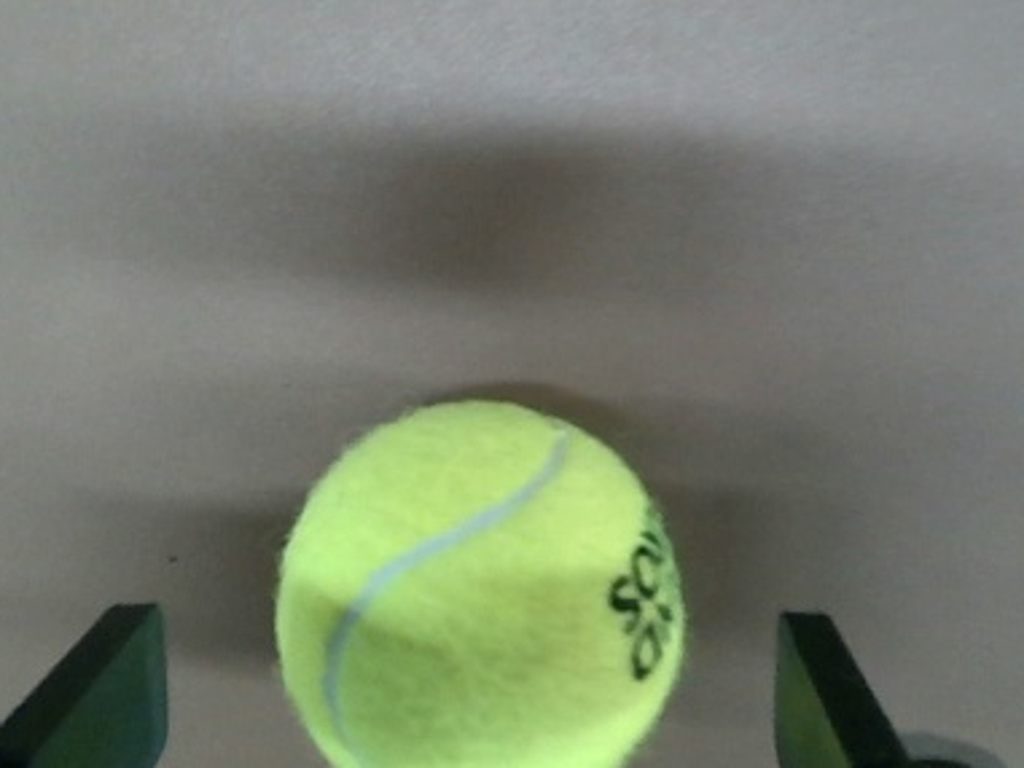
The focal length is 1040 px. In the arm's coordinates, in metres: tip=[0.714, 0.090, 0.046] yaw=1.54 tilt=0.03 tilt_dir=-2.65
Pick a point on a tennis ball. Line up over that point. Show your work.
Tennis ball: pixel (482, 610)
Spot straight below the gripper: (481, 637)
Error right in the picture: about 0.002 m
Error up in the picture: about 0.013 m
Picture right, in the arm's axes = (cos(yaw), sin(yaw)) = (cos(1.54), sin(1.54)) = (0.031, 1.000)
Picture up, in the arm's axes = (-sin(yaw), cos(yaw)) = (-1.000, 0.031)
Move = error right * picture right + error up * picture up = 0.002 * (0.031, 1.000) + 0.013 * (-1.000, 0.031) = (-0.013, 0.002) m
Goal = tip + move = (0.714, 0.090) + (-0.013, 0.002) = (0.701, 0.092) m
Length of the move = sqrt((-0.013)^2 + 0.002^2) = 0.013 m
Lined up to begin with (within 0.02 m)? 0.013 < 0.02, so yes
